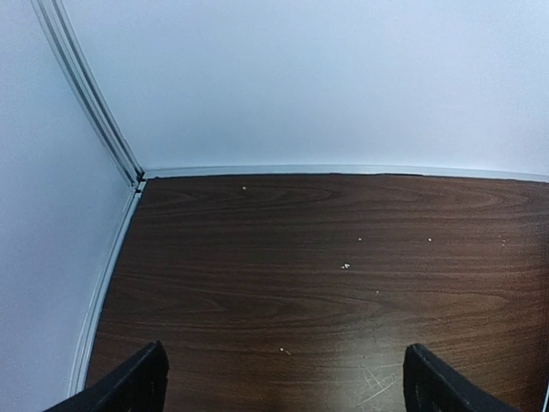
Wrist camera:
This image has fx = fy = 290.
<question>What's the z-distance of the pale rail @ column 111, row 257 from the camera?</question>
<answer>41.9 cm</answer>
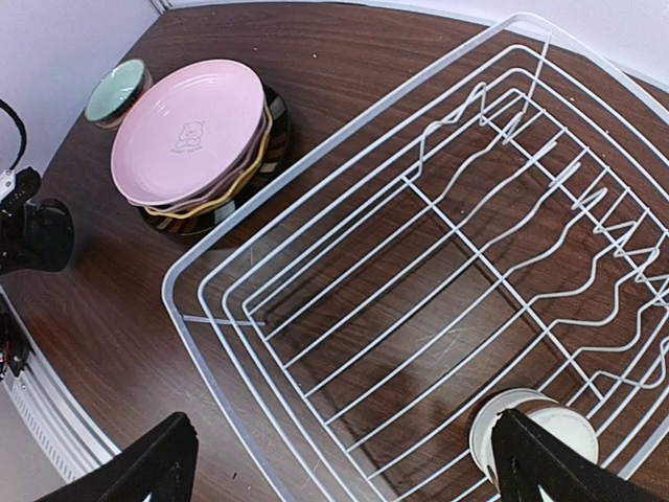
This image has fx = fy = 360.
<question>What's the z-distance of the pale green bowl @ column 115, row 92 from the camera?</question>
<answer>43.1 cm</answer>
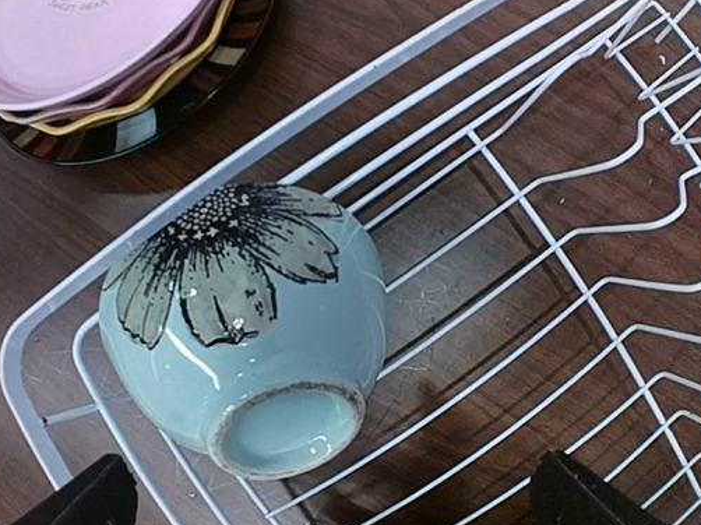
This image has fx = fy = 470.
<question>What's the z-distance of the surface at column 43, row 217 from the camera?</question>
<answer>25.8 cm</answer>
